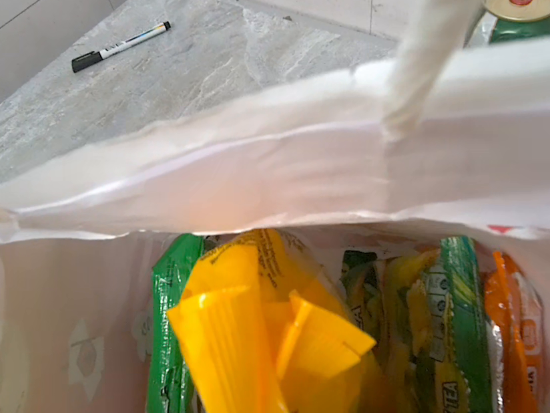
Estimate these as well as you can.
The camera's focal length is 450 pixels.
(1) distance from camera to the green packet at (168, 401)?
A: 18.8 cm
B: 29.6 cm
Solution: A
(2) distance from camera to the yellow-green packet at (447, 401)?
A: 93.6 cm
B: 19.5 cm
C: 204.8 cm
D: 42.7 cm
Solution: B
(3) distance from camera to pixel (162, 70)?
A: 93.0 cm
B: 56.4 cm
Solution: B
